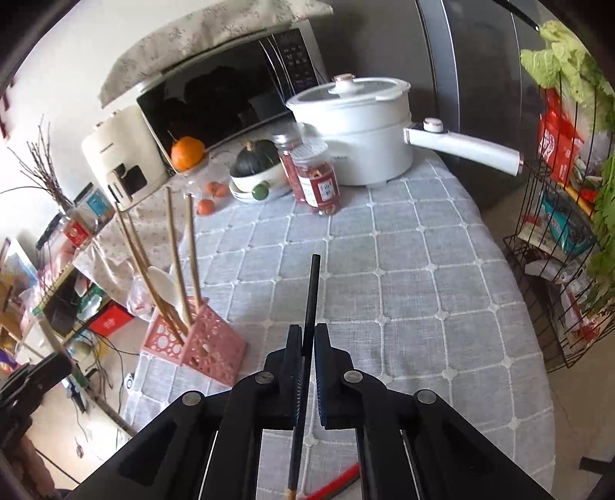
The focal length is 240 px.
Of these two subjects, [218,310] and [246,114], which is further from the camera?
[246,114]

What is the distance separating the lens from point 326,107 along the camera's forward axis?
29.8cm

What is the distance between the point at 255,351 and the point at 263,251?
0.172m

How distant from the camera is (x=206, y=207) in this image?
513 millimetres

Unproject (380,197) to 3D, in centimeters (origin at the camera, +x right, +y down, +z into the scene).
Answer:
(12.7, -13.1, 39.3)

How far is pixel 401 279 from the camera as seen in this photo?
28.9 cm

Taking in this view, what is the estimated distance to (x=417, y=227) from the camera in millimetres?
330

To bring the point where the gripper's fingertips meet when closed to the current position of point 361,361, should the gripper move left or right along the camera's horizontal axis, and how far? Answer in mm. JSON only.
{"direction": "right", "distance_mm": 56}

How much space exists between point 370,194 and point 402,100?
184 millimetres

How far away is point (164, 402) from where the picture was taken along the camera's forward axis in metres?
0.261

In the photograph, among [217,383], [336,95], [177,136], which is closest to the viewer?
[217,383]

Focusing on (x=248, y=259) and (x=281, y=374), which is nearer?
(x=281, y=374)

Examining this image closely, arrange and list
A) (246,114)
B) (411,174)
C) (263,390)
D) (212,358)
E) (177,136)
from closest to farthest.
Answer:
(263,390) → (212,358) → (411,174) → (177,136) → (246,114)

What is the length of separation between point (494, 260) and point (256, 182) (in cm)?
42.5

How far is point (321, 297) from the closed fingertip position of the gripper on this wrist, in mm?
180

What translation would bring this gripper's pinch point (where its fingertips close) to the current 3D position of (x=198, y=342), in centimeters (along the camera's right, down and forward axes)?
(-11.2, 3.5, 8.3)

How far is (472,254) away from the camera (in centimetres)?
27.2

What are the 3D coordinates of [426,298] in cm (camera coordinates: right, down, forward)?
(14.2, 3.4, 26.1)

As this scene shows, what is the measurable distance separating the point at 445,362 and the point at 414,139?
0.346m

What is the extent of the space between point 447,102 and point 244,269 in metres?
0.562

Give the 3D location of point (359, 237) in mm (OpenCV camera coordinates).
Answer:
(77, -51, 352)

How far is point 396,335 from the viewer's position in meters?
0.247

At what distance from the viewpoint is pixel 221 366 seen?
0.245 meters

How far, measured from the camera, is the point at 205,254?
436 millimetres

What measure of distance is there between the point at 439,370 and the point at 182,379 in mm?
334

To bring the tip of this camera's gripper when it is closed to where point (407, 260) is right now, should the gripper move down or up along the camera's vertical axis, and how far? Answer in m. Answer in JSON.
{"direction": "up", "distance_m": 0.051}

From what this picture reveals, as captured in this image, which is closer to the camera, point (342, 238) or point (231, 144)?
point (342, 238)
